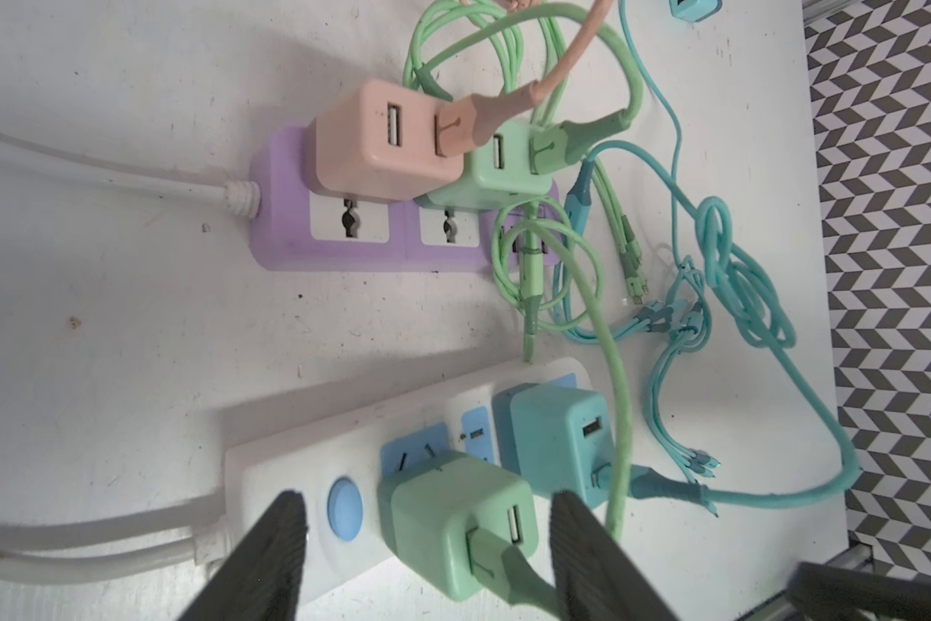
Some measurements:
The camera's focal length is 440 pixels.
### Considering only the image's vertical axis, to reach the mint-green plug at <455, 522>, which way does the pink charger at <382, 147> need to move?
Down

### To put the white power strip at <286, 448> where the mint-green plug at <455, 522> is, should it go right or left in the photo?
Right

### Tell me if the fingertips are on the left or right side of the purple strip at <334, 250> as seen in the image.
Right

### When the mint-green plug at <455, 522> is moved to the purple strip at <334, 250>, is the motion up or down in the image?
Up

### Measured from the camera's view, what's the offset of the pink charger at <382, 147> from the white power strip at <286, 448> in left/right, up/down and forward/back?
Right by 0.037 metres, then up by 0.096 metres, then back by 0.024 metres

